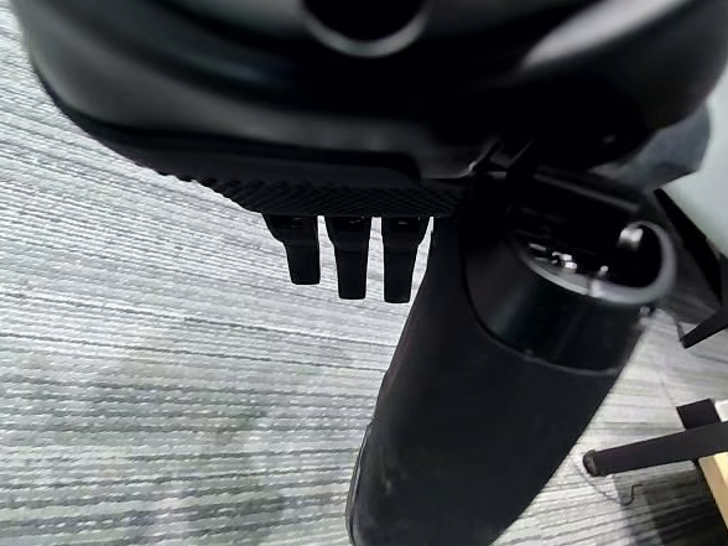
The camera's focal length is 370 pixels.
the point at (389, 208) observed depth (centimeters) = 7.8
depth to the point at (510, 280) (centimeters) = 5.0
distance the point at (389, 208) to the point at (607, 40) (centimeters) = 4.5
far object the point at (441, 437) vs the point at (619, 65) = point at (441, 437)
the point at (607, 40) distance from lens (centimeters) = 4.0
the point at (24, 22) distance to camera (centimeters) = 4.9
